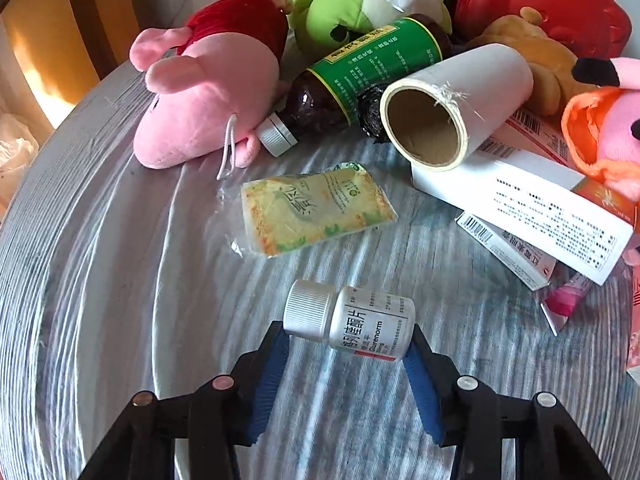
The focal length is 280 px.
Q1. If the pig plush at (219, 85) and the pill bottle at (364, 322) were packed into a tray keeping their left-to-right order from the photo, which end would the pill bottle at (364, 322) go in, right or left?
A1. right

Q2. Starting from the centre of the picture, which direction leads toward the pig plush, right or left?
A2. left

Q3. When a scanner sweeps this picture from top to bottom, does it reach the pig plush later than the pill bottle at (364, 322)?
A3. no

